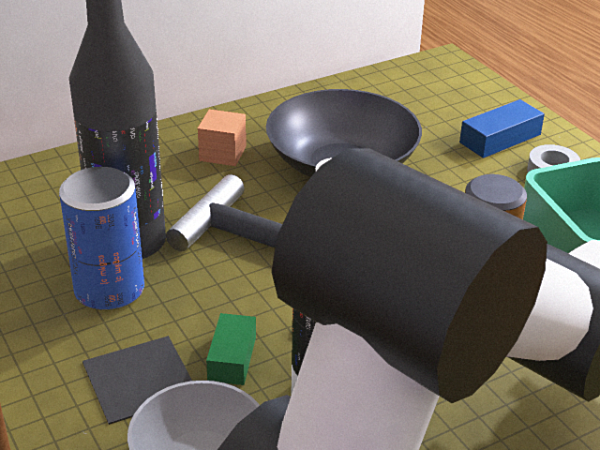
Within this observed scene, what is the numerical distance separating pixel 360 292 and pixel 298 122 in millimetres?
732

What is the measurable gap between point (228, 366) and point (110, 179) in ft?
0.649

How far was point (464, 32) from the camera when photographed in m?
2.795

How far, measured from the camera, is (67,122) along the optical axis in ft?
4.192

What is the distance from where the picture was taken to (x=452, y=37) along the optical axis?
2.767 meters

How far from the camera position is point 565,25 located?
2.838 metres

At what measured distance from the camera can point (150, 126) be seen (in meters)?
0.953

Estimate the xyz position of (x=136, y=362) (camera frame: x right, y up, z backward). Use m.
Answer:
(-0.143, -0.120, -0.905)

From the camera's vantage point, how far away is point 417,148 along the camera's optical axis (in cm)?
119.7

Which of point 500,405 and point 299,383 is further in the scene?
point 500,405

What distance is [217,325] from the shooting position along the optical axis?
91.1 cm

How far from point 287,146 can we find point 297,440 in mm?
675

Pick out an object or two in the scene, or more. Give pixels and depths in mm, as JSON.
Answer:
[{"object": "tile", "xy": [134, 376], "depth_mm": 891}, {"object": "block", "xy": [221, 137], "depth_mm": 1143}]

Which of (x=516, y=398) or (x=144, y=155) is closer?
(x=516, y=398)

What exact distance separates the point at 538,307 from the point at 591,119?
1930 millimetres

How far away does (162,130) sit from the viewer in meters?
1.220

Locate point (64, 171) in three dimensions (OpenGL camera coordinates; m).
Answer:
(-0.262, 0.060, -1.148)
